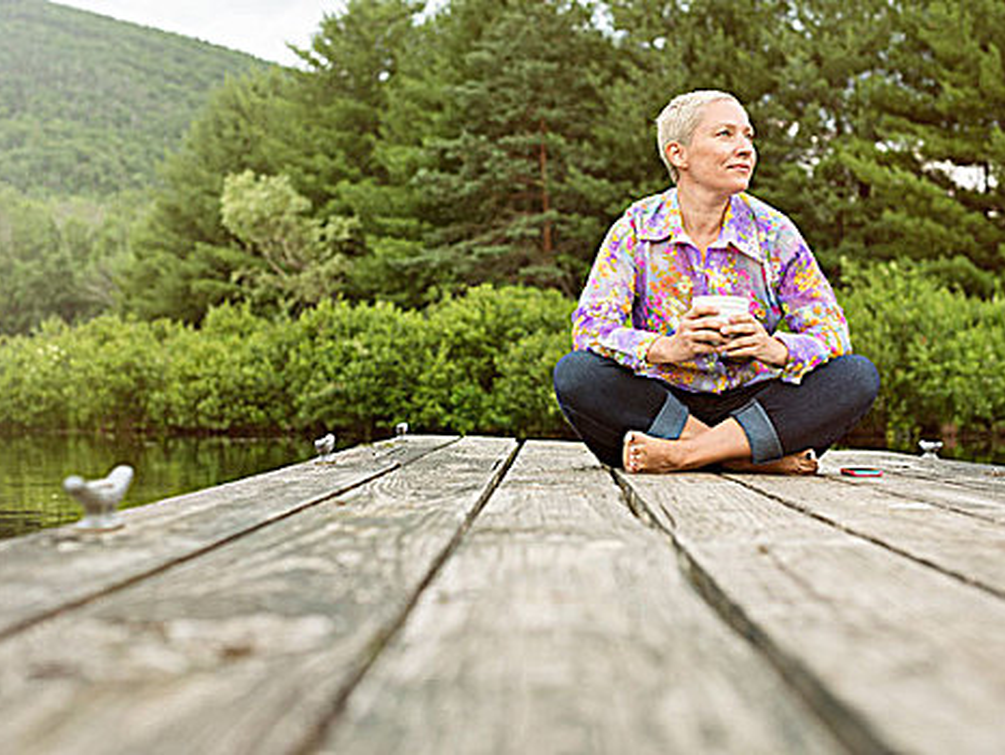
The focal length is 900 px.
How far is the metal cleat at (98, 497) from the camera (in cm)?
125.2
